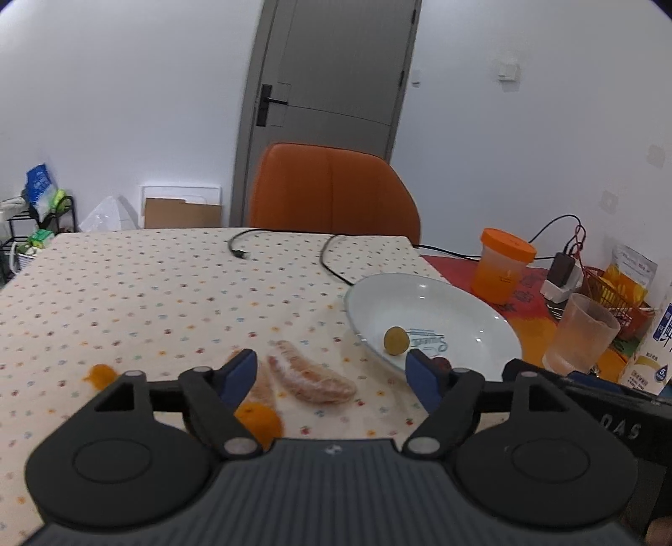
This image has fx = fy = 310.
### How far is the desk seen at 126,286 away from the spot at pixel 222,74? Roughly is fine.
~151 cm.

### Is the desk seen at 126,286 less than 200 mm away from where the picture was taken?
Nope.

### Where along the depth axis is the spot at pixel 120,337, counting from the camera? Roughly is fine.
~26 cm.

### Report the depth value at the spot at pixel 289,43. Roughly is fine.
~131 cm.

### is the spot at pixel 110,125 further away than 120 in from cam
Nope.

